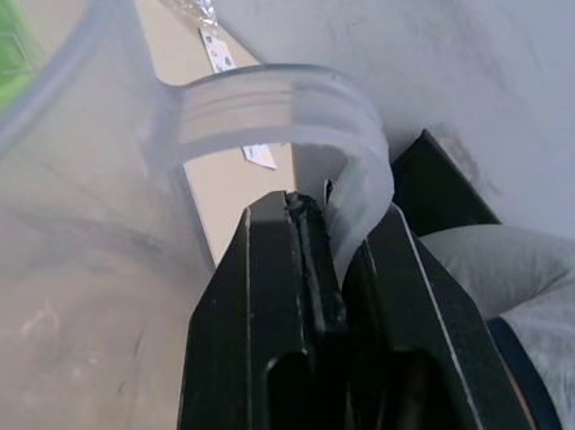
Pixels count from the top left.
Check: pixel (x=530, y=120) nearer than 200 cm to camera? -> yes
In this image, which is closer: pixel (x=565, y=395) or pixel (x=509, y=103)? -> pixel (x=565, y=395)
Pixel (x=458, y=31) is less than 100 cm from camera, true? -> yes
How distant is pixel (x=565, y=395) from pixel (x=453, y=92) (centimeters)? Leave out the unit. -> 46.1
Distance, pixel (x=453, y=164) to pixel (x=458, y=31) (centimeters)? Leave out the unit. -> 22.8
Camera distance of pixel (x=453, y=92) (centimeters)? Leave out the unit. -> 79.9
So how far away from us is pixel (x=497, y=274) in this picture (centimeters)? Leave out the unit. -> 80.5
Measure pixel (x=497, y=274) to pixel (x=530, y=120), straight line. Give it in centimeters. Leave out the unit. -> 25.9
